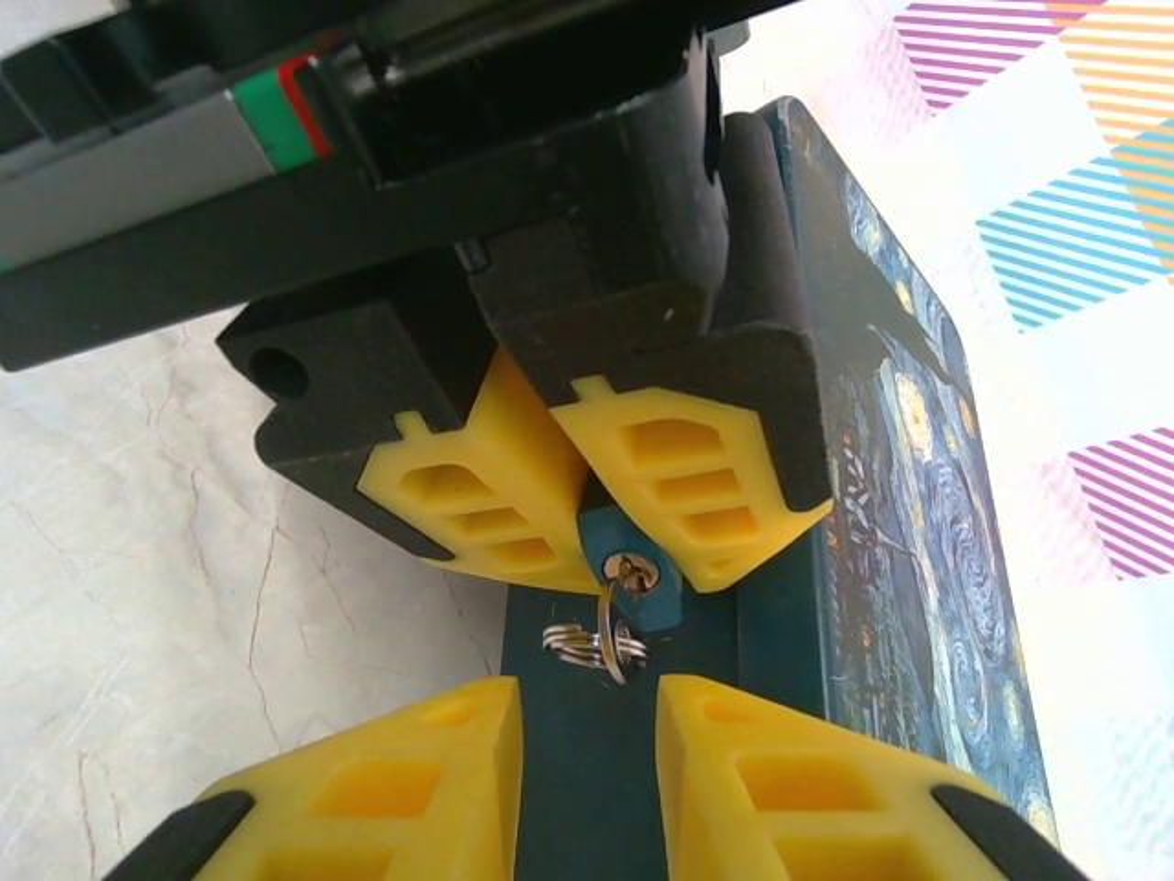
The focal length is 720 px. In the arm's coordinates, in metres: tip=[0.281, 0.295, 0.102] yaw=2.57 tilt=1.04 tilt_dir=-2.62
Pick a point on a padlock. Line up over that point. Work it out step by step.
Padlock: at (620, 549)
Going straight down, the gripper lands at: (341, 734)
Error right in the image: about 0.003 m
Error up in the image: about 0.022 m
Image right, in the arm's axes = (cos(yaw), sin(yaw)) = (cos(2.57), sin(2.57)) = (-0.841, 0.541)
Image up, in the arm's axes = (-sin(yaw), cos(yaw)) = (-0.541, -0.841)
Move = error right * image right + error up * image up = 0.003 * (-0.841, 0.541) + 0.022 * (-0.541, -0.841) = (-0.014, -0.017) m
Target = tip + move = (0.281, 0.295) + (-0.014, -0.017) = (0.267, 0.278) m
Length of the move = sqrt((-0.014)^2 + (-0.017)^2) = 0.022 m
Lined up to begin with (within 0.02 m)? 0.022 >= 0.02, so no
